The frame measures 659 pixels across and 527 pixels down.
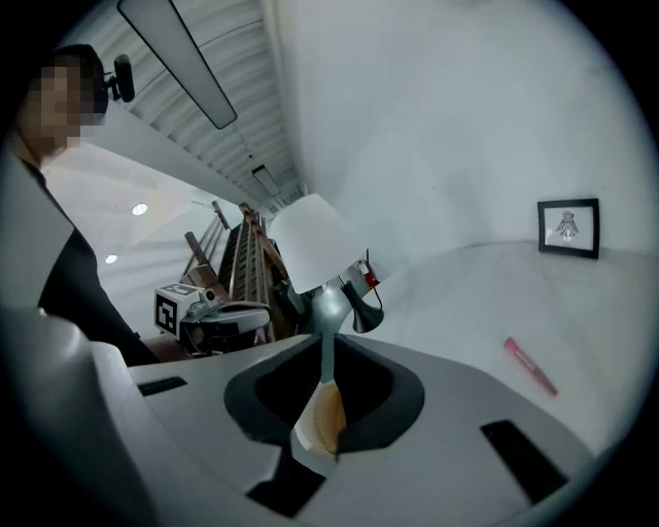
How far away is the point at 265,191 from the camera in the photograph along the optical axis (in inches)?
128.13

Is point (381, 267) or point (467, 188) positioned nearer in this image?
point (467, 188)

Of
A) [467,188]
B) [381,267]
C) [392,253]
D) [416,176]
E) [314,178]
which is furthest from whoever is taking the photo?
[314,178]

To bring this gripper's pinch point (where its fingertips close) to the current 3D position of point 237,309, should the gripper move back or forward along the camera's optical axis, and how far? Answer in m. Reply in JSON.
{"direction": "forward", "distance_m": 0.142}

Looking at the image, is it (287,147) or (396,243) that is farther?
(287,147)

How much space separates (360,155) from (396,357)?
0.994m

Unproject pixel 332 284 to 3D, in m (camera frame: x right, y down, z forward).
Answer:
(0.059, 0.599, 3.440)

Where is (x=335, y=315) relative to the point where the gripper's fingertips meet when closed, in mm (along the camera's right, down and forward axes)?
(93, 809, 2129)

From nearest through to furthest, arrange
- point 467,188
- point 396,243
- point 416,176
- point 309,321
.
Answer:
point 467,188
point 416,176
point 396,243
point 309,321

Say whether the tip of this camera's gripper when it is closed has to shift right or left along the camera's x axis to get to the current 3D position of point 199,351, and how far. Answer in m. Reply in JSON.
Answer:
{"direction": "left", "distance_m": 0.185}

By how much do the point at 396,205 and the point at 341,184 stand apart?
29.07 inches

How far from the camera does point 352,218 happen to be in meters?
1.637

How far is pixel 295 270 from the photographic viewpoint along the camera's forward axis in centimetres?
32.6

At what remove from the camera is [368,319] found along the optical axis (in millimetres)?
398

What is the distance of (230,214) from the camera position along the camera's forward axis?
4271 mm

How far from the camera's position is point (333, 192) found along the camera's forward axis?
1.739 meters

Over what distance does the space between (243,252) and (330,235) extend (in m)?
1.946

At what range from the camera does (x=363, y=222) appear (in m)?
1.419

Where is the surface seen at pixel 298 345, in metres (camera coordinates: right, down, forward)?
(-0.017, 0.048, 0.077)

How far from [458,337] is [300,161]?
2.697 meters

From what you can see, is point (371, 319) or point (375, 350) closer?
point (375, 350)

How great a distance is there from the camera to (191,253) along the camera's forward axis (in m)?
2.530

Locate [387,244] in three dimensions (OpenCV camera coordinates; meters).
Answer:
(0.466, -0.108, 1.192)

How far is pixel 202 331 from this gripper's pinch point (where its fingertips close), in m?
0.190

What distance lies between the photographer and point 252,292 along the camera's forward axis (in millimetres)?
1511

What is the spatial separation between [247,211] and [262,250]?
2.724ft

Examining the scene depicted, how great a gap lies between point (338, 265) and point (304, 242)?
0.266 ft
